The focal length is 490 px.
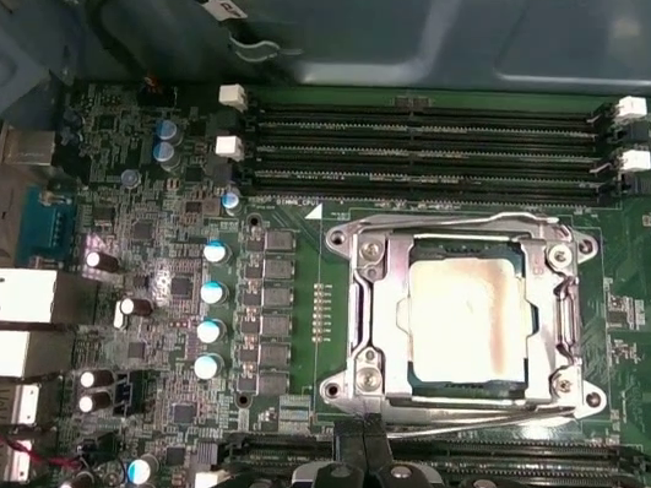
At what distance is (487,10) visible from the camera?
5.96 inches

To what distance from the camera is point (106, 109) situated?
0.197 m

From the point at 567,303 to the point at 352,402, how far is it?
85mm

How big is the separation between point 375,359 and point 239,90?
10.9cm

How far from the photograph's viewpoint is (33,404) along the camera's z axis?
162 millimetres

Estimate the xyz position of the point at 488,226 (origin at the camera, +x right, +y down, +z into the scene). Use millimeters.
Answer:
(61, -7, 183)

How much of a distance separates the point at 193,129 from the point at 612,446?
195 mm

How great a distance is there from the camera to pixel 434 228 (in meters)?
0.183

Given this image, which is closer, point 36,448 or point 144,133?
point 36,448

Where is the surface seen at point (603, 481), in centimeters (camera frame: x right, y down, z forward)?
(9.6, 8.2, 16.4)

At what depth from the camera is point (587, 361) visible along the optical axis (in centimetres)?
17.5

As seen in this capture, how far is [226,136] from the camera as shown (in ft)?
0.570

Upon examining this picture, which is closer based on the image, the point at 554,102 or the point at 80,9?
the point at 80,9

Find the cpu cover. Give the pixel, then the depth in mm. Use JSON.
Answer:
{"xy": [369, 305], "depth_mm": 176}

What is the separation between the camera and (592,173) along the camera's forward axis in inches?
7.24

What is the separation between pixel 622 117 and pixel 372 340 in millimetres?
123

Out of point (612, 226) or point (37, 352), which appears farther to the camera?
point (612, 226)

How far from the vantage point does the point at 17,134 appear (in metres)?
0.168
